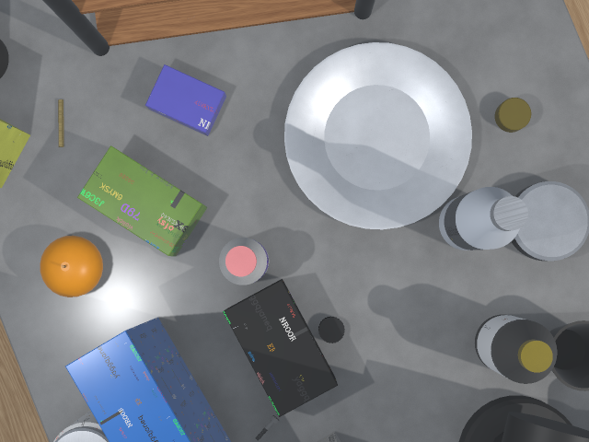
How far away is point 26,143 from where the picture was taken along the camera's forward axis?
1108mm

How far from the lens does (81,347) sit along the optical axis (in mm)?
1101

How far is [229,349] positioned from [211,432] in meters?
0.115

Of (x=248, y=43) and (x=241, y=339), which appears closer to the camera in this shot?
(x=241, y=339)

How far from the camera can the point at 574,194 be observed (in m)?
1.071

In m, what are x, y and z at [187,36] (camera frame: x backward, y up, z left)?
(-1.114, 0.204, 0.118)

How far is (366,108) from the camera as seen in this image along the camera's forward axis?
1106mm

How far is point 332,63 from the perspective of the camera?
3.593 feet

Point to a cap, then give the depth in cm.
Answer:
(331, 330), 108.8 cm

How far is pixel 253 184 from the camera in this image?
110.7 cm

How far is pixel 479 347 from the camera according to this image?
1074mm

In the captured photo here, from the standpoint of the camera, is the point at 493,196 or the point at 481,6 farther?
the point at 481,6

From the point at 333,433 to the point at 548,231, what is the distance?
31.4 centimetres

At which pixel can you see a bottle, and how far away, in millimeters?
[516,348], 967 millimeters

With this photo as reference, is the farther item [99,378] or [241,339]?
[241,339]

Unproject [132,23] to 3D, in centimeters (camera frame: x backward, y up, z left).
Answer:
(-110.7, 21.6, 17.8)

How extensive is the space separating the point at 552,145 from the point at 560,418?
29.4 centimetres

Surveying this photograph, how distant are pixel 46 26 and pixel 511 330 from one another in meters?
0.596

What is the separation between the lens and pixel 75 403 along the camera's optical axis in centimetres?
109.8
